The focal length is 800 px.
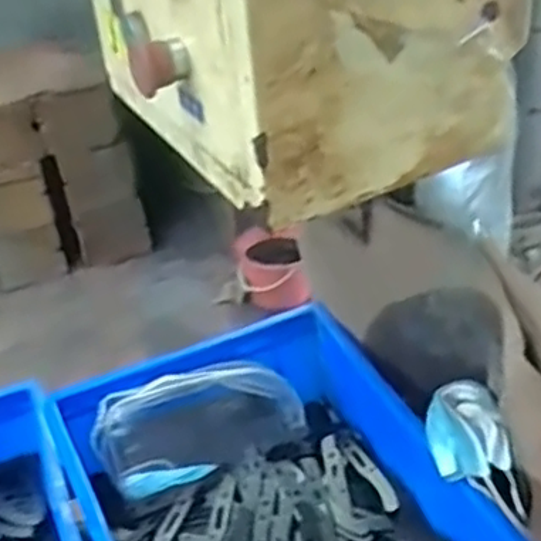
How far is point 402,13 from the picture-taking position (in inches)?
18.67

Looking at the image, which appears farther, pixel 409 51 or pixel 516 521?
pixel 516 521

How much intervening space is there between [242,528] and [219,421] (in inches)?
5.19

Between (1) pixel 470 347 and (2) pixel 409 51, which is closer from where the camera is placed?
(2) pixel 409 51

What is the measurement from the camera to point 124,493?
2.565ft

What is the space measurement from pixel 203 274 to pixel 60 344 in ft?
1.407

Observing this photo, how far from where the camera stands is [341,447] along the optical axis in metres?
0.797

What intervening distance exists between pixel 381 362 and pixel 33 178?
1.520 meters

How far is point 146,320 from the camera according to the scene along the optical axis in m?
2.158

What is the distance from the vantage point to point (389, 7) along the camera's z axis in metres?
0.469

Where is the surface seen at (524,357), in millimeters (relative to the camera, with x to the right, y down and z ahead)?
(169, 57, 540)

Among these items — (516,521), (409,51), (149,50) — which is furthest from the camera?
(516,521)

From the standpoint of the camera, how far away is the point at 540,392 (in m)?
0.536

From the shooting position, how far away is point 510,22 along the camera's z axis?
502 millimetres

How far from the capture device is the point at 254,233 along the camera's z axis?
7.027 feet

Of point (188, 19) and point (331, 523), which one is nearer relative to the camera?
point (188, 19)

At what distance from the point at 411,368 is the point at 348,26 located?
1.349ft

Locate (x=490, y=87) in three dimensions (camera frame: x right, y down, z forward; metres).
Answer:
(0.143, -0.119, 0.517)

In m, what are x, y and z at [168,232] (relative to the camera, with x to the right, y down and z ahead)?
(-0.289, -0.109, 2.258)

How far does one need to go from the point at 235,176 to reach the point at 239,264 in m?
1.679

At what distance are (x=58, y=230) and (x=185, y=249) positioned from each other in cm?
34.8

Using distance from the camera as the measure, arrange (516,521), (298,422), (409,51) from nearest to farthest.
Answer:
(409,51) → (516,521) → (298,422)

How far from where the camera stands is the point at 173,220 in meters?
2.263
